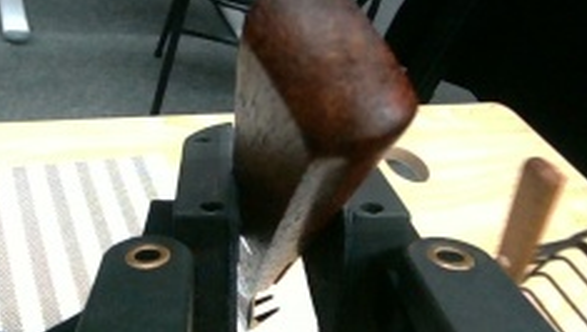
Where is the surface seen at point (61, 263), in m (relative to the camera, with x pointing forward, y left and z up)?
(0.330, 0.148, -0.062)

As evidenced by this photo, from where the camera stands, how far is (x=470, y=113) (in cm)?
68.6

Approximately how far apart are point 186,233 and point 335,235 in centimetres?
2.2

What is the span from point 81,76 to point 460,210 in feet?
3.850

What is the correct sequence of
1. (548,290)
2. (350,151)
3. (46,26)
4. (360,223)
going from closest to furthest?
(350,151) < (360,223) < (548,290) < (46,26)

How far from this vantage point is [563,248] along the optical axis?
558mm

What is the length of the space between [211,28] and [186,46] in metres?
0.146

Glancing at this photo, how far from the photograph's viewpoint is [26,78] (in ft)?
4.338

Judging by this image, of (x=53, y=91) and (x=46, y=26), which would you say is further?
(x=46, y=26)

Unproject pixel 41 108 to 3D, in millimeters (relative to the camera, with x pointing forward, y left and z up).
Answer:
(1268, 624, 142)

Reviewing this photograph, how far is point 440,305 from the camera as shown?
0.217ft

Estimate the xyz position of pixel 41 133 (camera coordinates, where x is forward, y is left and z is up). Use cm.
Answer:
(40.1, 19.7, 2.5)

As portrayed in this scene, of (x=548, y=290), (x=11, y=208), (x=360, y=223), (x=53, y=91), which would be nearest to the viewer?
(x=360, y=223)

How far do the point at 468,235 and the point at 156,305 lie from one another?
48.5 cm

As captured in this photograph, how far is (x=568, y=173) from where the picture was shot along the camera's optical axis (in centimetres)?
67.0

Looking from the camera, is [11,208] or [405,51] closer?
[11,208]

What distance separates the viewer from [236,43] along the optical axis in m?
1.690

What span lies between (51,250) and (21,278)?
0.027 meters

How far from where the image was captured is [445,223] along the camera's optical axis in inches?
20.22

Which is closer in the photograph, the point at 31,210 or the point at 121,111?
the point at 31,210

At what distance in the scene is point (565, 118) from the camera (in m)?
1.316

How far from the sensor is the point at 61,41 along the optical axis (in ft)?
4.870

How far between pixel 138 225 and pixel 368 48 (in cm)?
34.2
